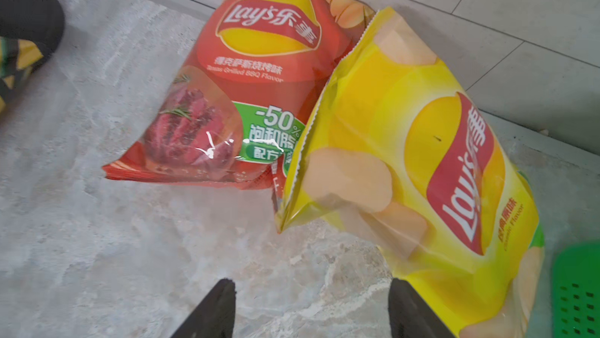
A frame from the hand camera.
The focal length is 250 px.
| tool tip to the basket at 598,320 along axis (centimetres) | 4.2 |
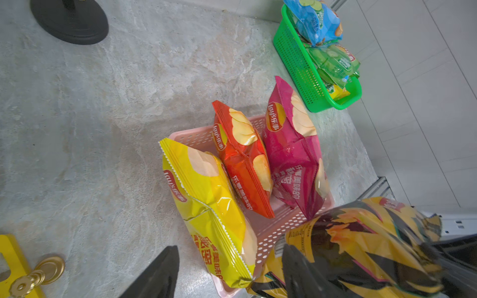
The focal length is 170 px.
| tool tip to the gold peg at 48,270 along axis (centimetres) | 6.7 |
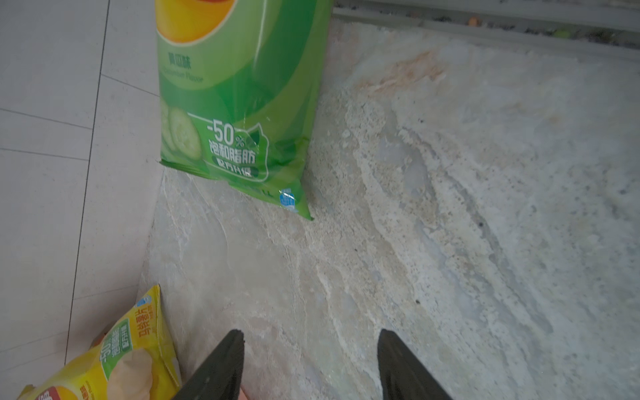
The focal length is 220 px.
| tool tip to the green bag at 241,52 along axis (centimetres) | 8.2 |
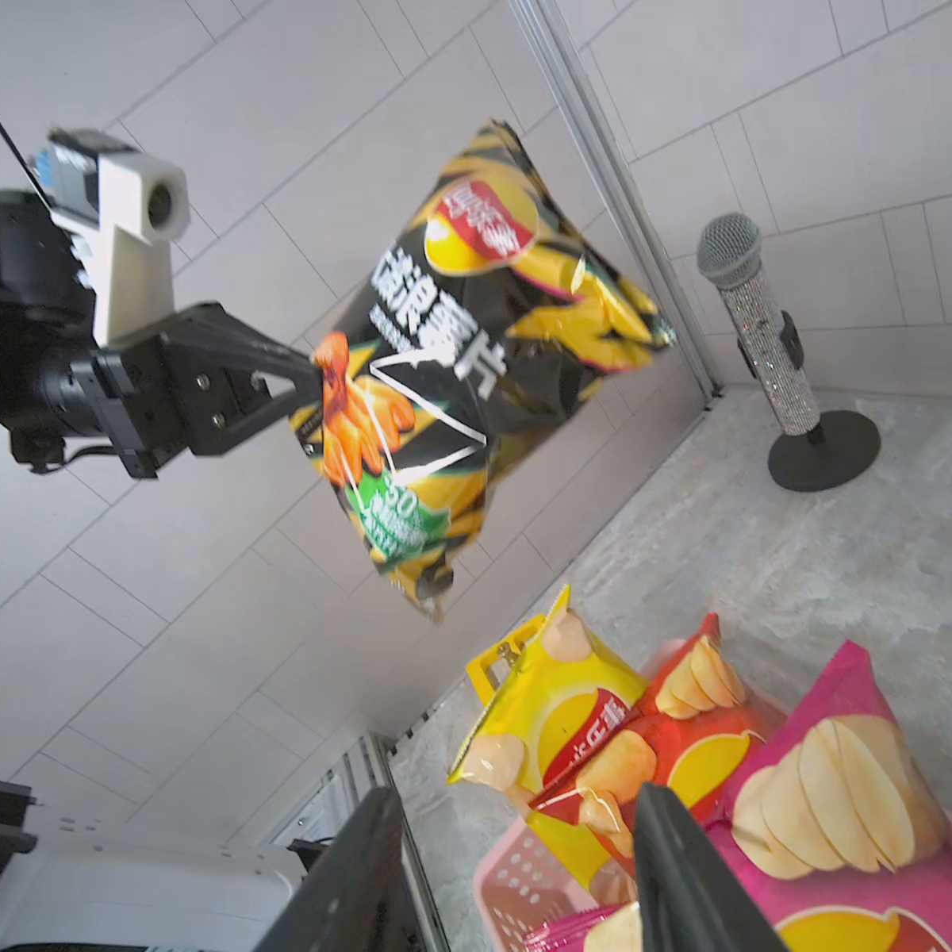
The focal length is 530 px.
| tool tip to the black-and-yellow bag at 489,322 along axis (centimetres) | 19.7 |
